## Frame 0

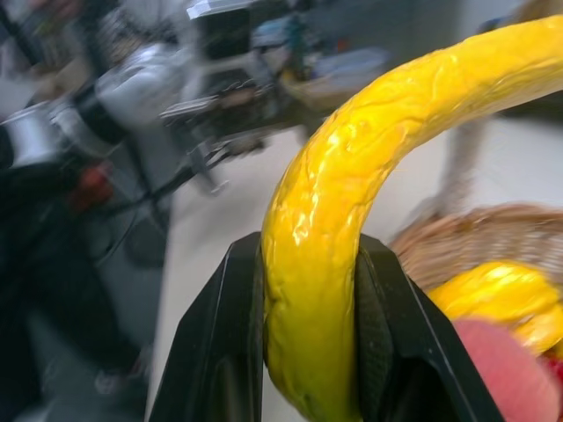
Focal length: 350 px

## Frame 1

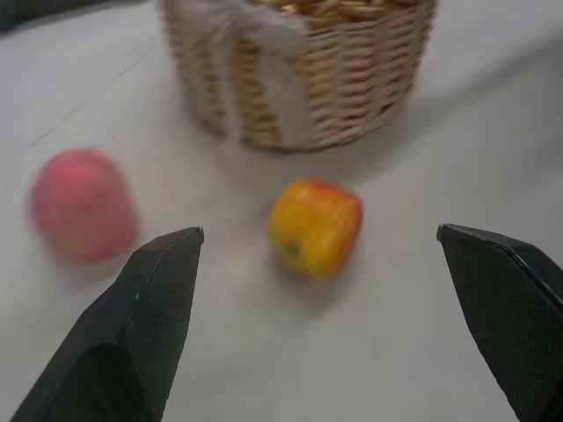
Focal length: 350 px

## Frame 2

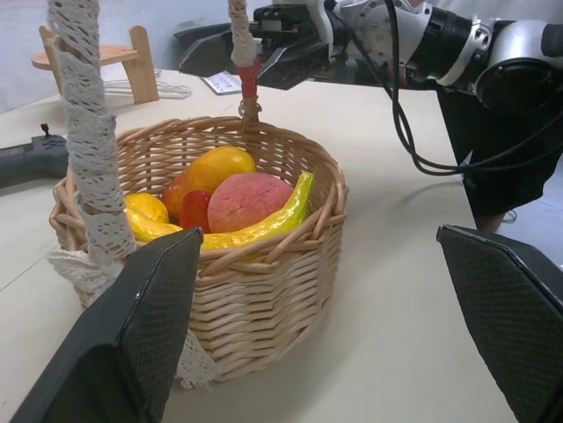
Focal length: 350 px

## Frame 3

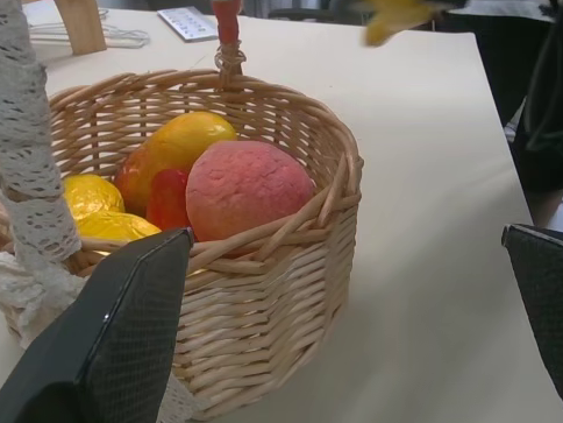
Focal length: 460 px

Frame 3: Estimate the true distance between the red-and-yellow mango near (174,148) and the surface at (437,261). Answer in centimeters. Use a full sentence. In the real scene, the red-and-yellow mango near (174,148) and the surface at (437,261) are separated by 19.3 centimetres, point to point.
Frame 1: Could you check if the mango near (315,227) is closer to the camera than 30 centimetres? Yes
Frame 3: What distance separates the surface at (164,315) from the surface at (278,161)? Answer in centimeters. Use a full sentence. The distance from the surface at (164,315) to the surface at (278,161) is 15.9 centimetres.
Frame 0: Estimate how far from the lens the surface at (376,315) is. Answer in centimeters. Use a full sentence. Seen from the camera, the surface at (376,315) lies at a depth of 6.1 centimetres.
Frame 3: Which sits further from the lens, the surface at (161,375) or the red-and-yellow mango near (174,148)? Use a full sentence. Given the red-and-yellow mango near (174,148) and the surface at (161,375), the farther one from the lens is the red-and-yellow mango near (174,148).
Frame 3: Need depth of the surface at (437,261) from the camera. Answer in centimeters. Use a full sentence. Seen from the camera, the surface at (437,261) lies at a depth of 31.9 centimetres.
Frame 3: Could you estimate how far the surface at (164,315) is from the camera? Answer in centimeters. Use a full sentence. The camera sees the surface at (164,315) at a depth of 8.5 centimetres.
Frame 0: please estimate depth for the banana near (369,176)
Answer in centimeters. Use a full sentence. The photo places the banana near (369,176) at a depth of 7.4 centimetres.
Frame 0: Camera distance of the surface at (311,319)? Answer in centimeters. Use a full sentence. Looking through the camera, the surface at (311,319) is about 6.7 centimetres away.
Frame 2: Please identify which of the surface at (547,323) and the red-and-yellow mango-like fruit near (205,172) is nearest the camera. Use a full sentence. Depth-wise, of the surface at (547,323) and the red-and-yellow mango-like fruit near (205,172), the nearer is the surface at (547,323).
